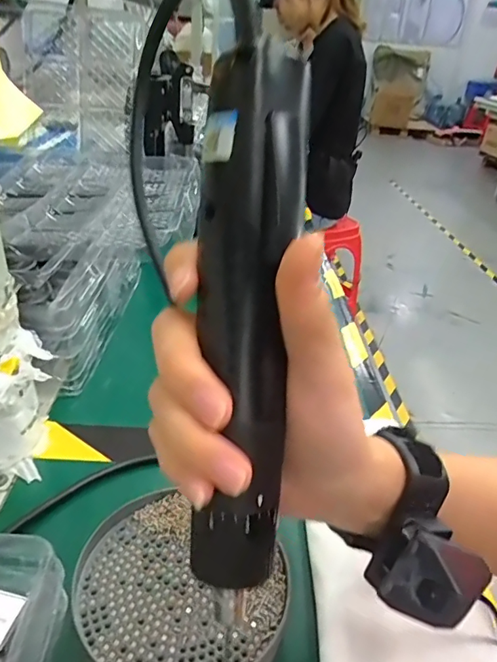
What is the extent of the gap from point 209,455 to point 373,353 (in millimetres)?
1830

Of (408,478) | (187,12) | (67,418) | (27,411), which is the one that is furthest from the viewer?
(187,12)

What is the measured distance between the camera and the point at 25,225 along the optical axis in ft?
1.459

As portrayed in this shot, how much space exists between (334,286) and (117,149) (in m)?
0.352

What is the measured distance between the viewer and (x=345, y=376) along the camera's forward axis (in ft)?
0.577

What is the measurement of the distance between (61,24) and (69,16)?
1.5 centimetres

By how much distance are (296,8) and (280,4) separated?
0.176ft

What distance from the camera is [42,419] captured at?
40.3cm

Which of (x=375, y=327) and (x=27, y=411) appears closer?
(x=27, y=411)

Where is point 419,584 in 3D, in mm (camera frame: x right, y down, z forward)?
(68, 101, 194)

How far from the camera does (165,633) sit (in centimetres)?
24.8

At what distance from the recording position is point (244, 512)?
177mm

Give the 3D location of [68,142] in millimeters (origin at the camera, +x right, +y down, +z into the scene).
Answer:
(-251, -263, 680)

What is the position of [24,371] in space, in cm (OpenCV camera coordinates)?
(-14.8, 2.7, 32.2)

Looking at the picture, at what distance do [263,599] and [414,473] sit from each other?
11.1cm

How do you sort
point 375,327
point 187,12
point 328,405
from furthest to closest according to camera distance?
point 375,327, point 187,12, point 328,405

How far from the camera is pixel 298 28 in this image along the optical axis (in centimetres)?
157.3

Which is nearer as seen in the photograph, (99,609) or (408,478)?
(408,478)

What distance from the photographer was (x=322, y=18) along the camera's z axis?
4.943 ft

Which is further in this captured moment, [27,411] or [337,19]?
[337,19]

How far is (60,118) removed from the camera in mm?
674

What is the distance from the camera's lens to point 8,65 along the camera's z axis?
67.3 centimetres

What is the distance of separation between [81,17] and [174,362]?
2.111 ft
